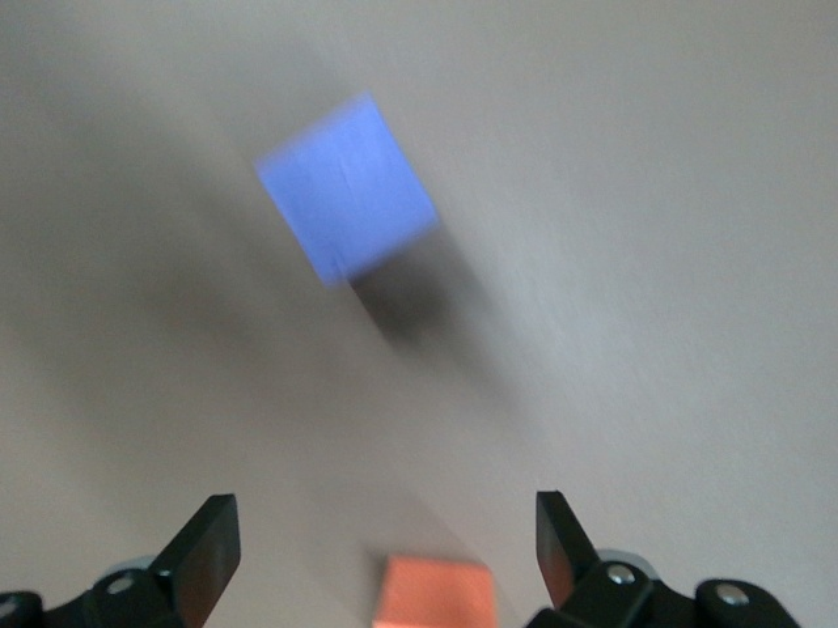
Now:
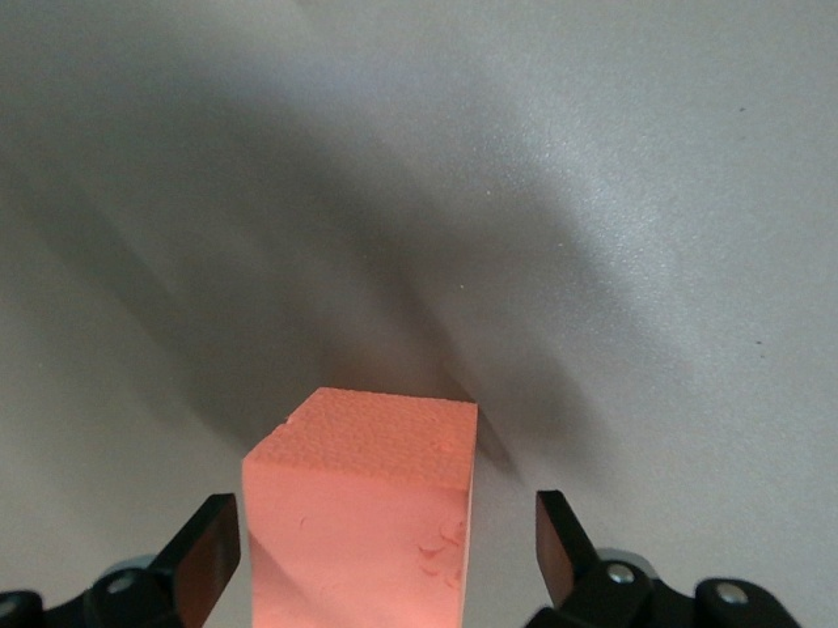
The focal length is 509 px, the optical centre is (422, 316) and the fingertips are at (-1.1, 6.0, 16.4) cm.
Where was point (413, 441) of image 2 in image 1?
[457, 600]
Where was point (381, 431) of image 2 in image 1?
[439, 595]
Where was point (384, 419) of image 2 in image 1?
[439, 585]
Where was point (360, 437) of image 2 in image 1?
[431, 601]
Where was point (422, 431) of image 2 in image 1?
[461, 592]
